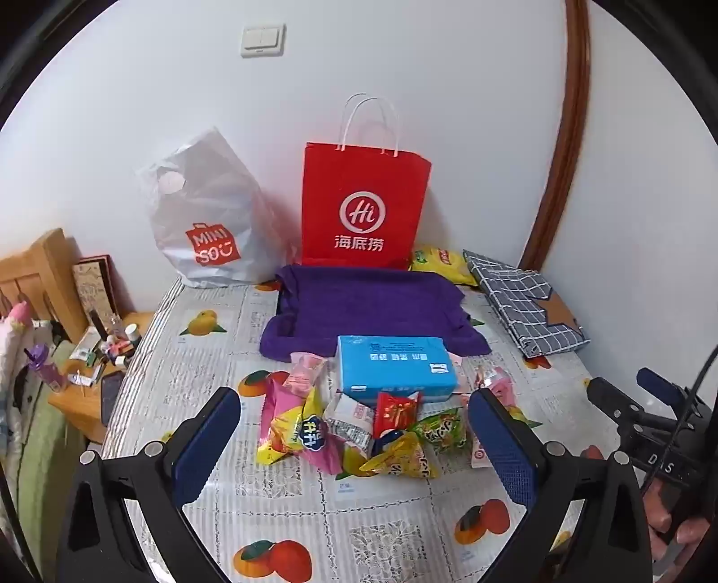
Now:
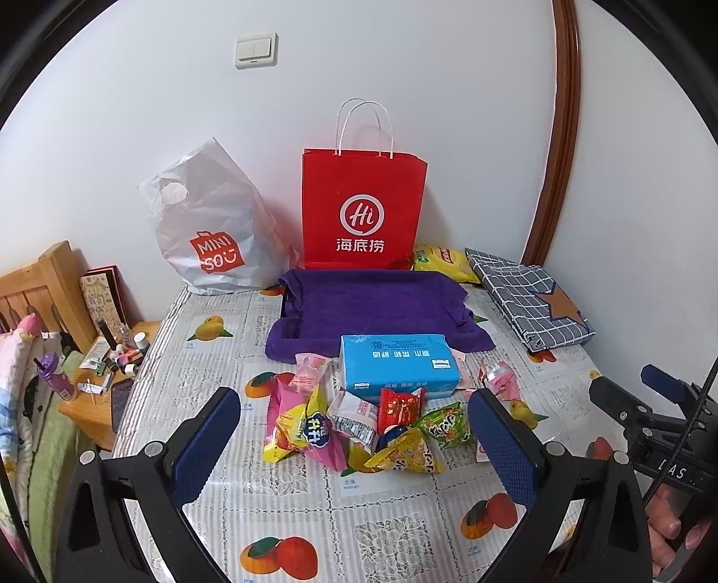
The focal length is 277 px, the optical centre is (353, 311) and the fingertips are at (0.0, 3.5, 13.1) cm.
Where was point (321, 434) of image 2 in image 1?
[316, 437]
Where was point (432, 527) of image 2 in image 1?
[426, 532]
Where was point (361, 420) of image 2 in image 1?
[357, 424]
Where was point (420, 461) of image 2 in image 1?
[416, 467]
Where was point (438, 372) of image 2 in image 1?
[435, 376]
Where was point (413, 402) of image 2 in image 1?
[410, 406]
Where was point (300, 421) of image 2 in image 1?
[296, 424]
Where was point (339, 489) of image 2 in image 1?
[333, 492]
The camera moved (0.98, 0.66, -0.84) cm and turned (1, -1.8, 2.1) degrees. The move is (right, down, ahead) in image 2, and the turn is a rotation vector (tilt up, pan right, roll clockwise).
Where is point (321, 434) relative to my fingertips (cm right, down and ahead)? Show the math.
Match in image 1: (316, 437)
Lens distortion: too large to triangulate
Depth ≈ 27.3 cm
Right of the camera ≈ -3.5 cm
Down from the camera ≈ 13.1 cm
Offset = (right, down, depth) - fingertips = (-3.5, 13.1, 27.3) - (0.0, 3.5, 13.1) = (-3.5, 9.6, 14.2) cm
Between the fingers? no
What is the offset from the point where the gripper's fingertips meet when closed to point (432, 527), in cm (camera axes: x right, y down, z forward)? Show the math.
Match in image 1: (426, 532)
Lens distortion: too large to triangulate
Depth ≈ 22.9 cm
Right of the camera ≈ 8.8 cm
Down from the camera ≈ 24.1 cm
Offset = (right, down, depth) - fingertips = (8.8, 24.1, 22.9) - (0.0, 3.5, 13.1) = (8.8, 20.6, 9.8) cm
Between the fingers? no
